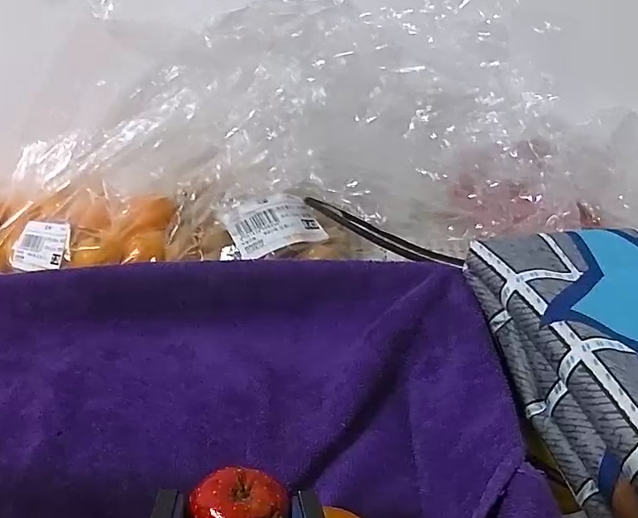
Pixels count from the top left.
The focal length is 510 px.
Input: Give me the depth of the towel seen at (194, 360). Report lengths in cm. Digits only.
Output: 22.8
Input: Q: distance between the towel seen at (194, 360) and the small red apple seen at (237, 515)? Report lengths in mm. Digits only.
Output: 138
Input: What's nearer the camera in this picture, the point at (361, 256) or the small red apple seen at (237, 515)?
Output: small red apple seen at (237, 515)
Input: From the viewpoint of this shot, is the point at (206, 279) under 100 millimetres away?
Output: no
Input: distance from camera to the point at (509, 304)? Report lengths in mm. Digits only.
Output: 196
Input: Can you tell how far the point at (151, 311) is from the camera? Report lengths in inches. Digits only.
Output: 9.7
